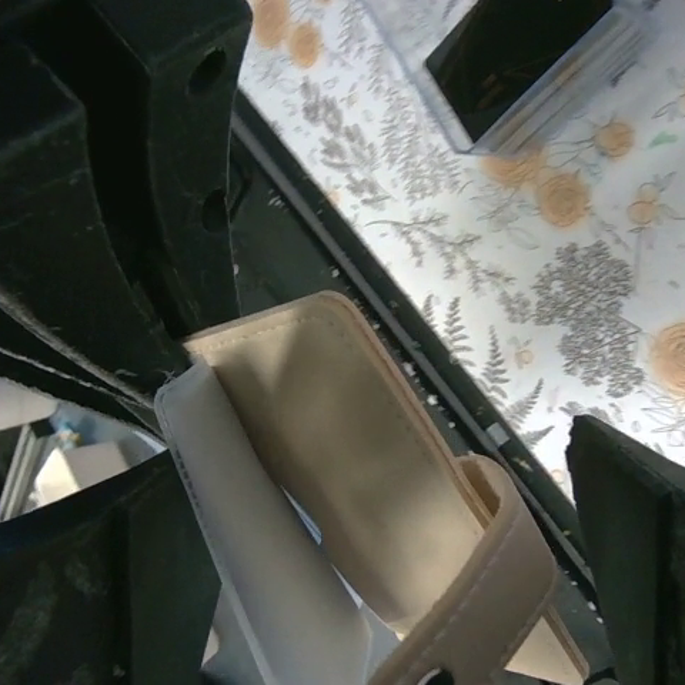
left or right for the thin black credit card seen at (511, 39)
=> right
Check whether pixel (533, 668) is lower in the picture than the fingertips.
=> yes
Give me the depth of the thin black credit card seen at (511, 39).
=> about 0.279 meters
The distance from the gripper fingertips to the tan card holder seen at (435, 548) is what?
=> about 0.037 meters
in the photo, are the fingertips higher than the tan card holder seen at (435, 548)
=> yes
